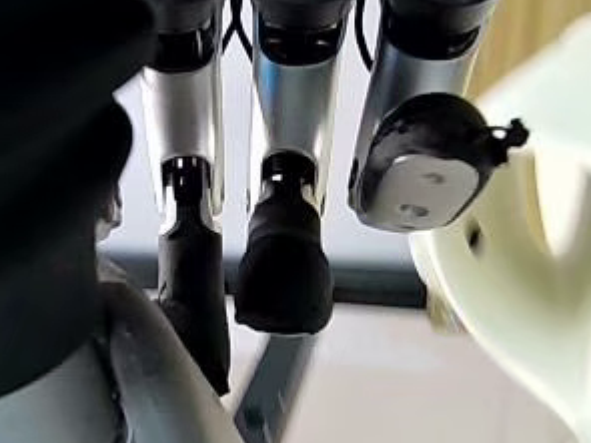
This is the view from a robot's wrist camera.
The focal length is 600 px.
What margin of depth does point (433, 209) have over point (83, 435)? Report lengths in m. Tell me briefly.
0.054m, approximately.
What margin of depth does point (173, 17) have over point (147, 439)? Report lengths in m. Tell me briefly.
0.028m, approximately.
What margin of depth does point (199, 9) have over point (7, 387)? Report lengths in m. Tell me briefly.
0.041m, approximately.
Determine whether point (289, 71) is located at a distance greater than 0.2m from the camera. Return a boolean.
False
If I drew a straight line from point (289, 71) to point (7, 387), how long would it be? Report lengths in m. Tell me briefly.
0.079m or so.
What's the 3D distance point (199, 9) to point (173, 17)? Report lengths in m. Tell me briefly.
Around 0.009m, point to point.
Point (83, 435) is how far from point (433, 209)? Report lengths in m. Answer in a sentence.
It comes to 0.083m.
